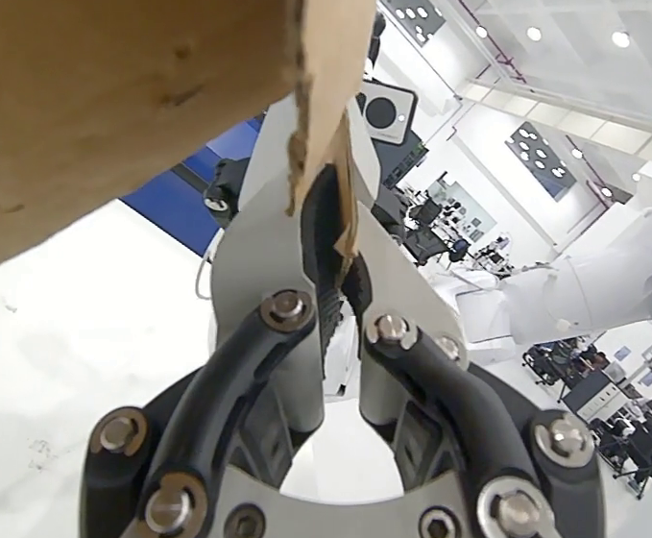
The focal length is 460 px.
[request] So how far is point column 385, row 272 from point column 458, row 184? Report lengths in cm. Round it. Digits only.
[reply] 820
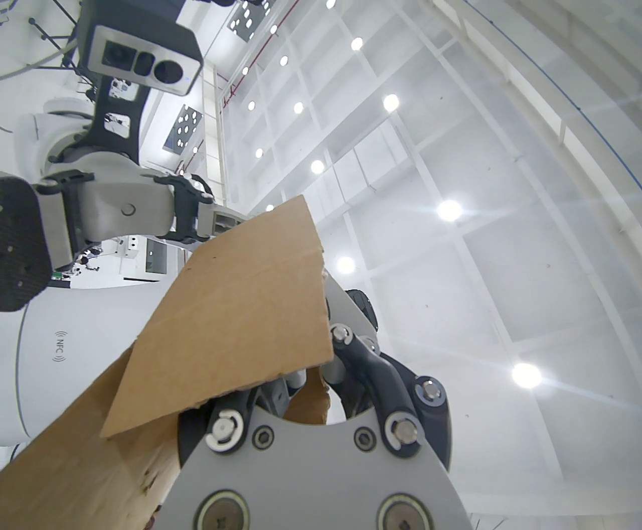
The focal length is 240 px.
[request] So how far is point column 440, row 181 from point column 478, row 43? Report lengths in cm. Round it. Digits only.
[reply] 223
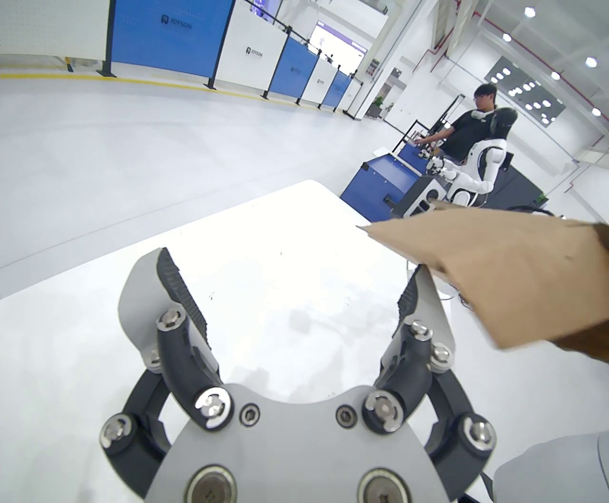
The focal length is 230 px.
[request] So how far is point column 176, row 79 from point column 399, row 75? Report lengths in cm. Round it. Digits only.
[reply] 565
